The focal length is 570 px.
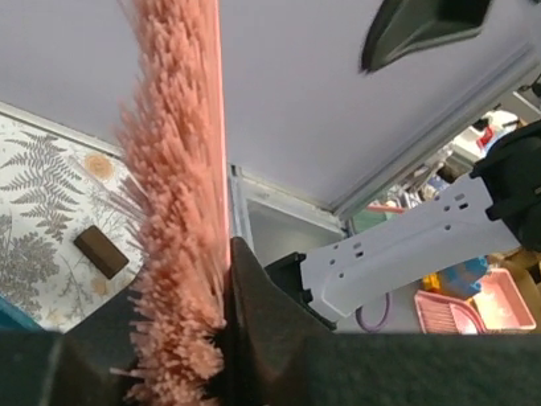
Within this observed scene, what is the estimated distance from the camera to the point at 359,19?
0.733 metres

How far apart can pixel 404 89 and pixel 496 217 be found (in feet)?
1.265

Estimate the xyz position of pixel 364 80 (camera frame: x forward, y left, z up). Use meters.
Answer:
(0.810, -0.130, 0.174)

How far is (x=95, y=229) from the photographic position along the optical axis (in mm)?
630

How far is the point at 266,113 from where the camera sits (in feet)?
2.733

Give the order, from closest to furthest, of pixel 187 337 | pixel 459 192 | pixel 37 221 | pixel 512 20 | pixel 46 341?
pixel 46 341 → pixel 187 337 → pixel 459 192 → pixel 37 221 → pixel 512 20

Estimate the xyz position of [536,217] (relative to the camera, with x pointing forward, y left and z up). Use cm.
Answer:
(48.0, -21.2, -1.1)

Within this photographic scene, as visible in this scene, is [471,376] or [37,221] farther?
[37,221]

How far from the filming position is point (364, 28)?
74.6 cm

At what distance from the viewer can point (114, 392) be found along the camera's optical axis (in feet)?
0.145

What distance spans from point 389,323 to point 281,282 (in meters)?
0.371

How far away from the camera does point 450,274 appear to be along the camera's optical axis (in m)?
1.030

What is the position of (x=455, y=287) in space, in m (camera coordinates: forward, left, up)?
(1.042, -0.321, -0.147)

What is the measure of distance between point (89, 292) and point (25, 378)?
23.59 inches

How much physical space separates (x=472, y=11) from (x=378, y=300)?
73.9 centimetres

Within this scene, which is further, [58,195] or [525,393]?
[58,195]

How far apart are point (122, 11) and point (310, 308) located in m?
0.409

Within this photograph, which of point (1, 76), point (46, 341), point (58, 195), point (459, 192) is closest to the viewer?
point (46, 341)

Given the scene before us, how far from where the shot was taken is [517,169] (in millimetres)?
487

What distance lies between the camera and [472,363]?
0.113ft

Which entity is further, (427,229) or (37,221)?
(37,221)

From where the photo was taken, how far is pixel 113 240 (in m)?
0.658

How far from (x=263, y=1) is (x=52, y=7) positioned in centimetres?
25.6
